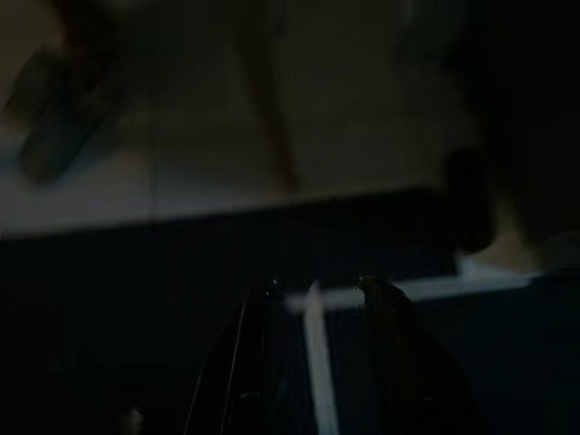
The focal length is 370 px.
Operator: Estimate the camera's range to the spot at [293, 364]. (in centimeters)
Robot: 56.4
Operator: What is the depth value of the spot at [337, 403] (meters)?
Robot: 0.545
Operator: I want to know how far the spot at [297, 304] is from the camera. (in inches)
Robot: 23.4
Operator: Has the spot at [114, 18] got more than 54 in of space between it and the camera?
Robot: No
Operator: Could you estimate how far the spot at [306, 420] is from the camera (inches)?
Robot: 21.2
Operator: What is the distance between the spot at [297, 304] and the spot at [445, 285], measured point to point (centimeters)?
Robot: 24.5
